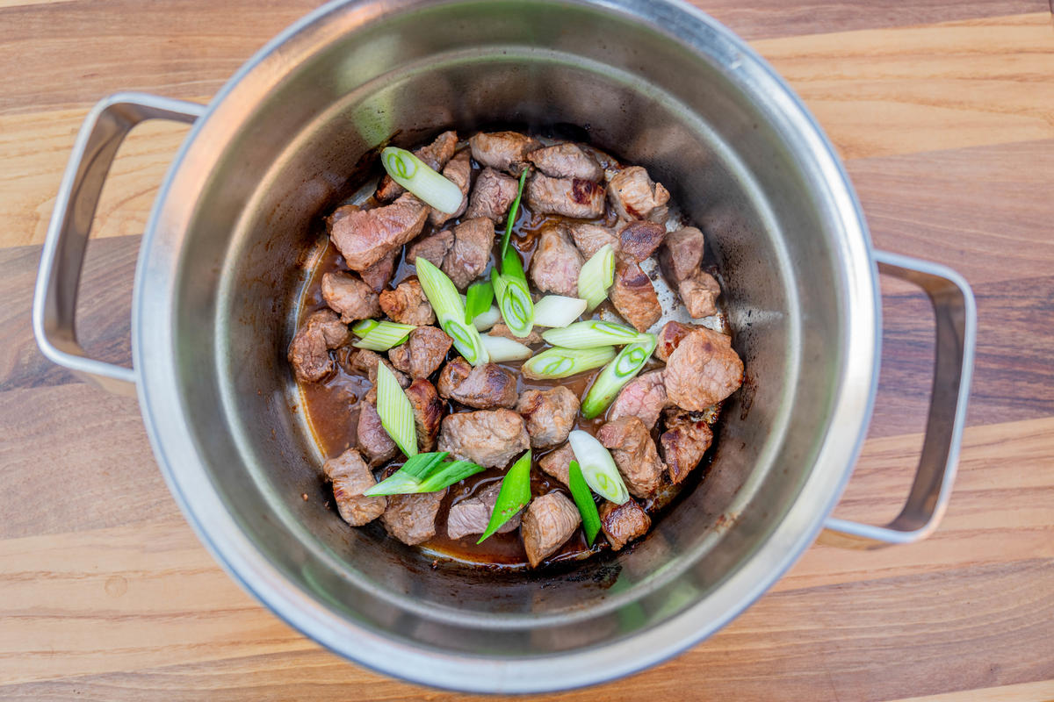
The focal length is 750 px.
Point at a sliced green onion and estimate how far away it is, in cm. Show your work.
Position in the image: (450, 311)
Edge pixels: (420, 257), (480, 364)
Span in pixels = sqrt((480 - 420)^2 + (364 - 257)^2) = 123 px
True span: about 4.6 cm
Depth = focal length * true span / span in pixels = 750 * 4.6 / 123 = 28.0 cm
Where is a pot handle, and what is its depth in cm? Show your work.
Position in the image: (940, 407)
Edge pixels: (902, 542), (953, 270)
Span in pixels = sqrt((953 - 902)^2 + (542 - 270)^2) = 277 px
True span: about 8.1 cm
Depth = focal length * true span / span in pixels = 750 * 8.1 / 277 = 21.9 cm
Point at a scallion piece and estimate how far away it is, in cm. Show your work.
Position in the image: (565, 362)
Edge pixels: (521, 370), (613, 353)
Span in pixels = sqrt((613 - 521)^2 + (370 - 353)^2) = 94 px
True span: about 3.6 cm
Depth = focal length * true span / span in pixels = 750 * 3.6 / 94 = 28.7 cm
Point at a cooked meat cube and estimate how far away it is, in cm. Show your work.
Position in the image: (485, 437)
Edge pixels: (439, 434), (529, 438)
Span in pixels = sqrt((529 - 439)^2 + (438 - 434)^2) = 90 px
True span: about 3.3 cm
Depth = focal length * true span / span in pixels = 750 * 3.3 / 90 = 27.5 cm
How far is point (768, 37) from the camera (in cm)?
29.2
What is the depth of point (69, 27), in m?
0.292
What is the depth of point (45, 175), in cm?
29.1
